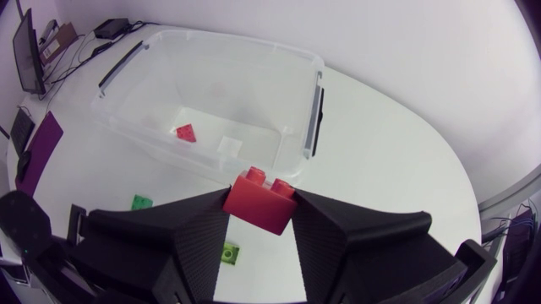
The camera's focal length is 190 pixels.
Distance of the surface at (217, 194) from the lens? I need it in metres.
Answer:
I'd estimate 0.088 m.
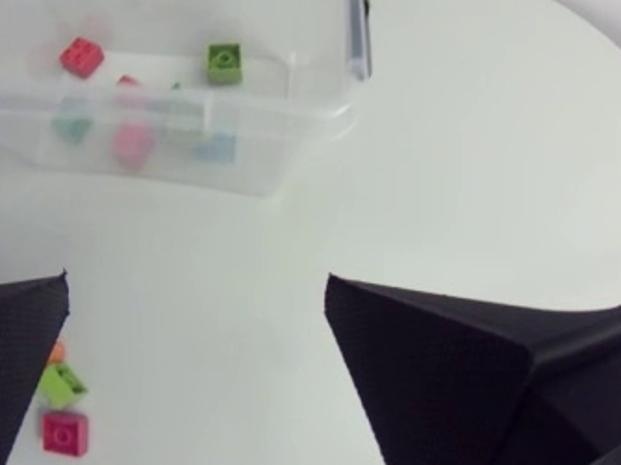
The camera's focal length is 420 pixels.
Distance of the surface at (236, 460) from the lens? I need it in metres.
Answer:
I'd estimate 0.293 m.
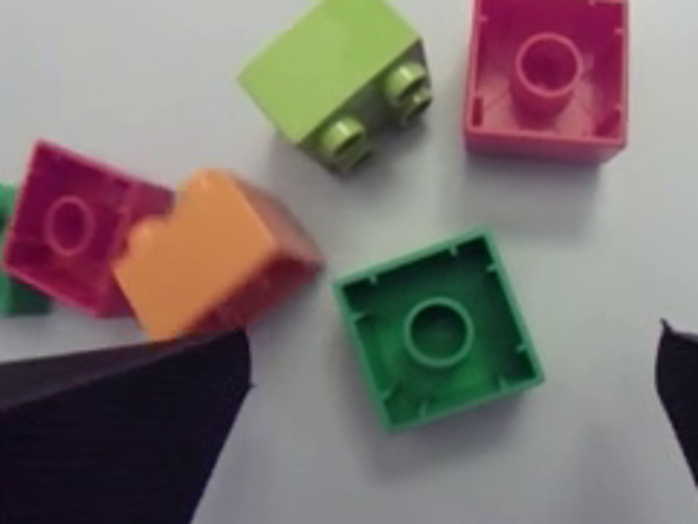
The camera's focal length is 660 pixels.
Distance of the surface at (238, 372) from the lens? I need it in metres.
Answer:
I'd estimate 0.116 m.
